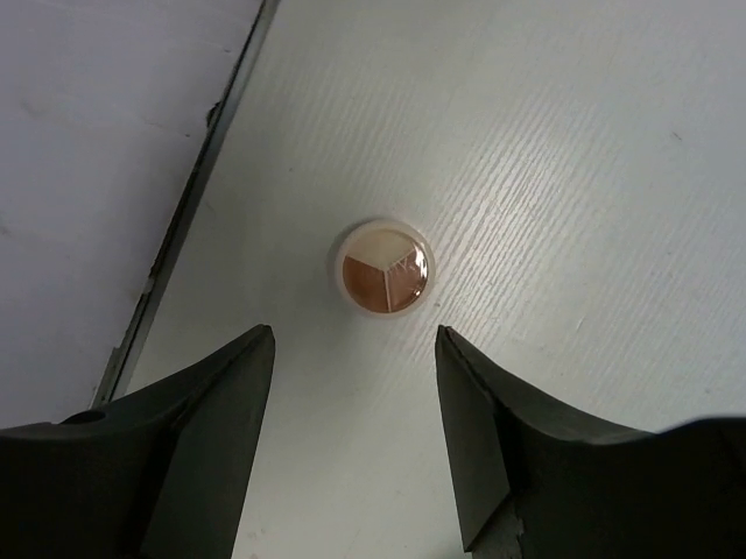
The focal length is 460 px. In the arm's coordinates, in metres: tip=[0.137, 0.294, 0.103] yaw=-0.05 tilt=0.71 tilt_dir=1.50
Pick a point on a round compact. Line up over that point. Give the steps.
Round compact: pixel (385, 259)
Going straight down, the gripper lands at: (358, 293)
Error right in the image ≈ 0.013 m
Error up in the image ≈ 0.017 m
Image right, in the arm's axes = (cos(yaw), sin(yaw)) = (cos(-0.05), sin(-0.05)) = (0.999, -0.050)
Image up, in the arm's axes = (-sin(yaw), cos(yaw)) = (0.050, 0.999)
Move = error right · image right + error up · image up = 0.013 · (0.999, -0.050) + 0.017 · (0.050, 0.999) = (0.014, 0.016) m
Goal = tip + move = (0.137, 0.294) + (0.014, 0.016) = (0.151, 0.310) m
Length of the move = √(0.014² + 0.016²) = 0.021 m
Lined up to begin with (within 0.02 m)? 0.021 ≥ 0.02, so no
